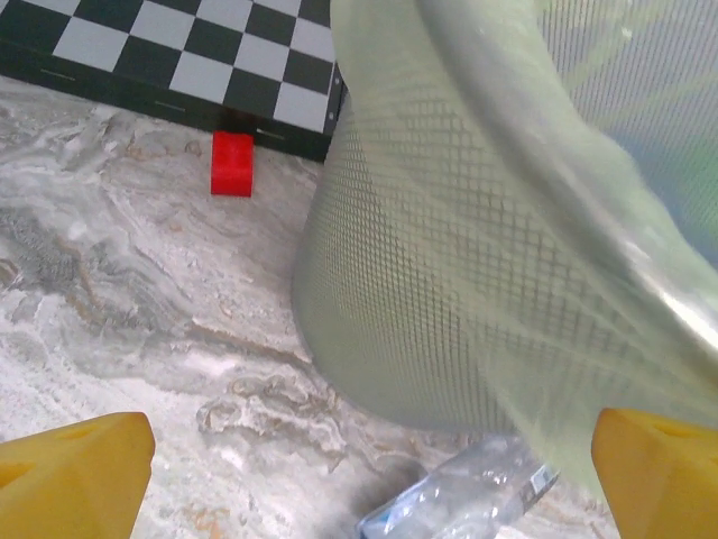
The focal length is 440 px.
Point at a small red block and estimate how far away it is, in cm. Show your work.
Pixel: (232, 148)
Endpoints: (230, 195), (234, 134)
Apparent size = sqrt((234 - 230)**2 + (195 - 134)**2) = 61 px
True size ~ 4.9 cm
Distance = focal length * true size / apparent size = 440 * 4.9 / 61 = 35.3 cm
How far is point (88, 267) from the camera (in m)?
0.306
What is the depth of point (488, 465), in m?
0.343
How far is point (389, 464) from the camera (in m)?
0.322
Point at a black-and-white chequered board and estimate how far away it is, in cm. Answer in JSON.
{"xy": [255, 56], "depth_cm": 36.6}
